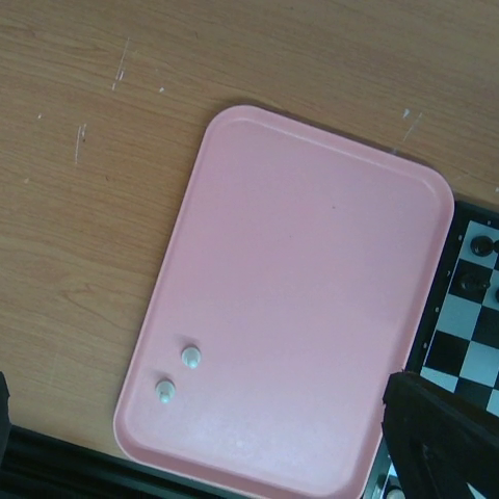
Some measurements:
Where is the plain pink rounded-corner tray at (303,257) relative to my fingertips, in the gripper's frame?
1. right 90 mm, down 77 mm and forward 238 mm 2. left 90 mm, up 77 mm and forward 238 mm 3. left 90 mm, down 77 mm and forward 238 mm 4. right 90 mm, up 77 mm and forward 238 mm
1. right 90 mm, down 77 mm and forward 238 mm
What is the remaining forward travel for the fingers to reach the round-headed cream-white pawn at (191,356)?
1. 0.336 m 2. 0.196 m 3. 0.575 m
2. 0.196 m
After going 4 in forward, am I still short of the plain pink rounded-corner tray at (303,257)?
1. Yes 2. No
1. Yes
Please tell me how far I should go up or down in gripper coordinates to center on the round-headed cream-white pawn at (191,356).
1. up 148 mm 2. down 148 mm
2. down 148 mm
